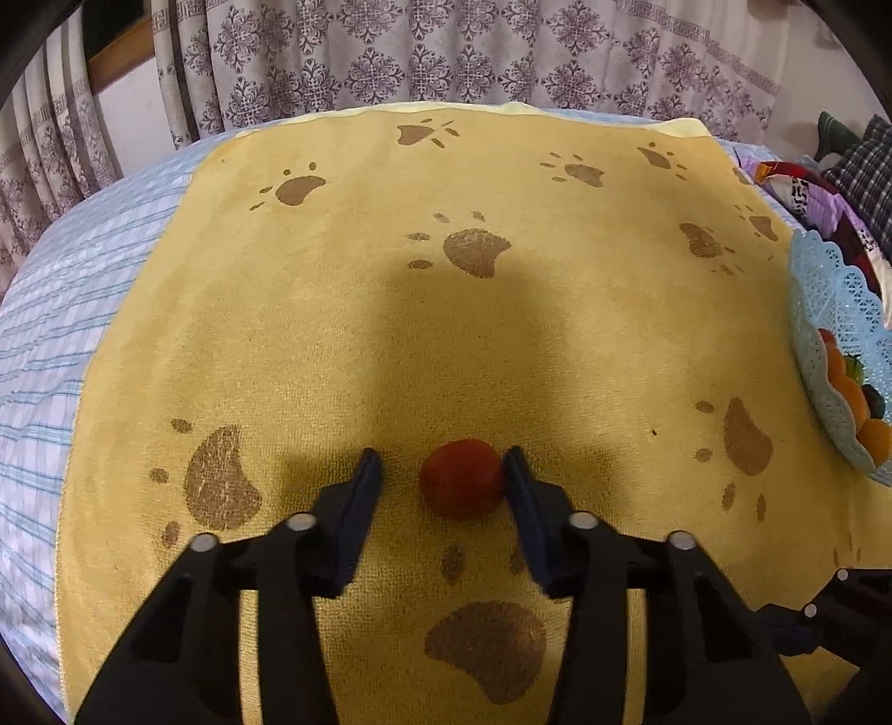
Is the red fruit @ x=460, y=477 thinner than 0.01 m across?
nope
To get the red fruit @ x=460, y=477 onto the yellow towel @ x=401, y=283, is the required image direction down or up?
up
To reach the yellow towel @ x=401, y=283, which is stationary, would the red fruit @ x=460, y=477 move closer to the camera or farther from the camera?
farther
